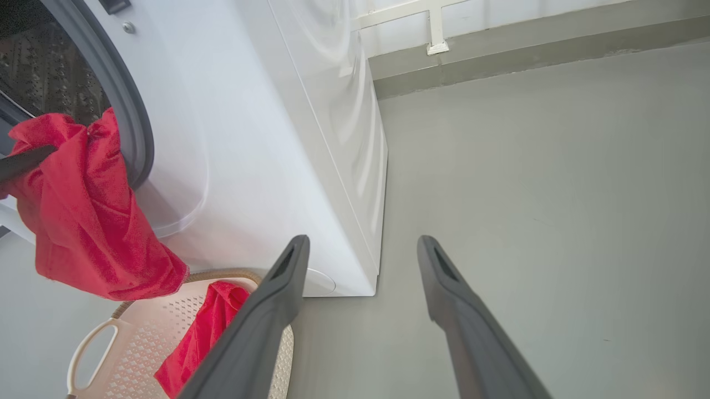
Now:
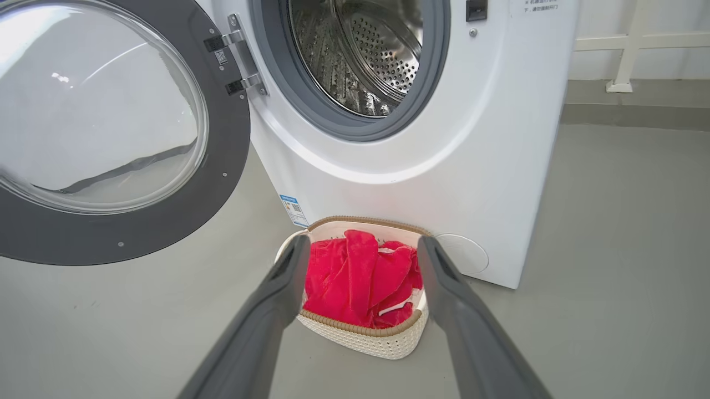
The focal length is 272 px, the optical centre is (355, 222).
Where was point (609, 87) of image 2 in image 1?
[429, 50]
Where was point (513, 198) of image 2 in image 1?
[308, 216]
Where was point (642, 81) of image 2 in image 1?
[457, 37]
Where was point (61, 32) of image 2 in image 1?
out of view
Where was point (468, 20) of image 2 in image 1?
[110, 11]
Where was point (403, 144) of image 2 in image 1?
[163, 184]
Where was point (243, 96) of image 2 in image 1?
out of view
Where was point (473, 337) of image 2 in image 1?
on the gripper
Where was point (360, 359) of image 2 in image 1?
out of view
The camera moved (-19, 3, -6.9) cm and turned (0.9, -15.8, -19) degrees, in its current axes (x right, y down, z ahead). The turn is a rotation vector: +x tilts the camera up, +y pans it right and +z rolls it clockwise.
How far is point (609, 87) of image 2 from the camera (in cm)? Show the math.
Same point in image 1: (429, 50)
Lens distortion: too large to triangulate
Depth by eye ≈ 90.6 cm
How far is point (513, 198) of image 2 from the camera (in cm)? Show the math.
Same point in image 1: (308, 216)
Lens distortion: small
With the camera's turn undone = (308, 216) rotated by (-0.9, 15.8, 19) degrees = (386, 218)
Disparity in x = 386 - 513 = -127 px
Pixels from centre = 386 - 355 = 31 px
Depth = (focal length * move right - pixels from centre * move ahead) / disparity = (272 * (-19) - 31 * (-6.9)) / (-127) = (-5168 - (-213.9)) / (-127) = -4954.1 / (-127) = 39.0 cm
